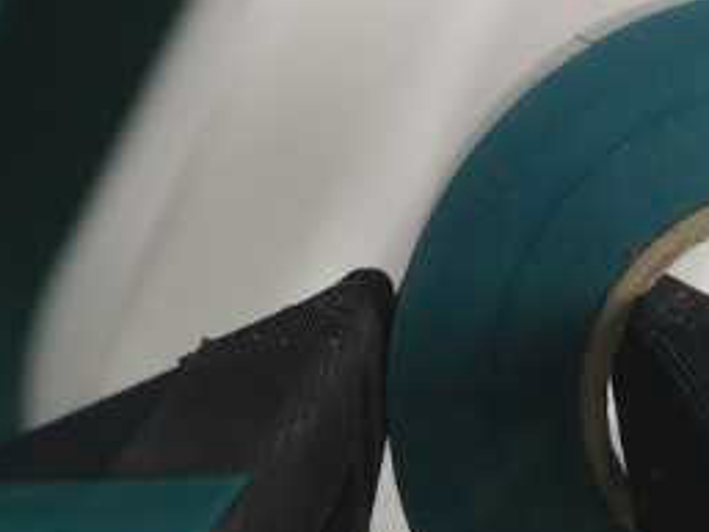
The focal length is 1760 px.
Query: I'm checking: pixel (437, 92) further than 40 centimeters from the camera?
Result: nope
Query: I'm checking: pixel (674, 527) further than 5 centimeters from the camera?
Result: yep
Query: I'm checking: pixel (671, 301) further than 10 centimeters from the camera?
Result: yep
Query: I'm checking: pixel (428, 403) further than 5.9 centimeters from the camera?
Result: yep
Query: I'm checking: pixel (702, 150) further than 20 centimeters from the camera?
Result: nope
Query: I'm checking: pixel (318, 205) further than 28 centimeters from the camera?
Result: nope
